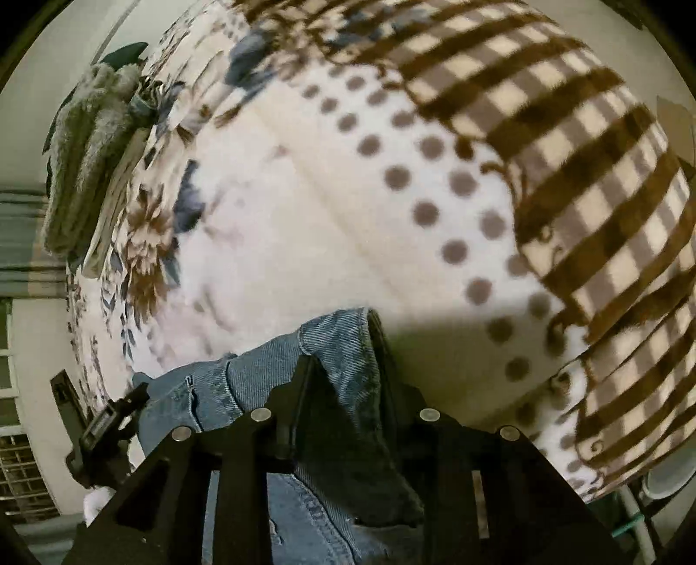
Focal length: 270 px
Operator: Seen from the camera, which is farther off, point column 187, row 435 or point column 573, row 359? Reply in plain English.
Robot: Depth comparison of point column 187, row 435 and point column 573, row 359: the farther is point column 573, row 359.
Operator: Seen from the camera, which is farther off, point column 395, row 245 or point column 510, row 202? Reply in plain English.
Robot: Depth comparison of point column 395, row 245 and point column 510, row 202: the farther is point column 395, row 245.
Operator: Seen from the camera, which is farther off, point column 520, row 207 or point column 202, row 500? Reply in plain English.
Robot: Depth comparison of point column 520, row 207 and point column 202, row 500: the farther is point column 520, row 207.
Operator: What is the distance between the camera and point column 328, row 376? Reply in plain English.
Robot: Point column 328, row 376 sits 115mm from the camera.
